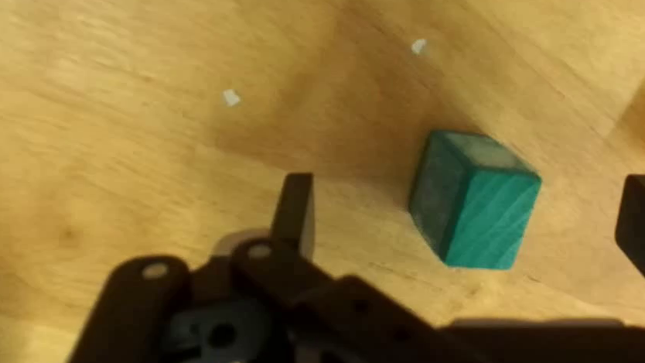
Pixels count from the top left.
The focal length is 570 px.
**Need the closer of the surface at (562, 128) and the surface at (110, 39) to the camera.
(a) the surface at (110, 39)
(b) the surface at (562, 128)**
a

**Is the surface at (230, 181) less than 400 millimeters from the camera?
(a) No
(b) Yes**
b

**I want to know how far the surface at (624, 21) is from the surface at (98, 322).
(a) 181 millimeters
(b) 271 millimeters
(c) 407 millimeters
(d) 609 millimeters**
a

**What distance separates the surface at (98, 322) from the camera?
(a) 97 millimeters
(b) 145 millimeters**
a

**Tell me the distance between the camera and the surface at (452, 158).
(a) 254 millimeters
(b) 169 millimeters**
b

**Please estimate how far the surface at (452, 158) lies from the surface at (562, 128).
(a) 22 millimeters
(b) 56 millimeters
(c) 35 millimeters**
b

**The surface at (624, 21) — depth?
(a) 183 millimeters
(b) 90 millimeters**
a

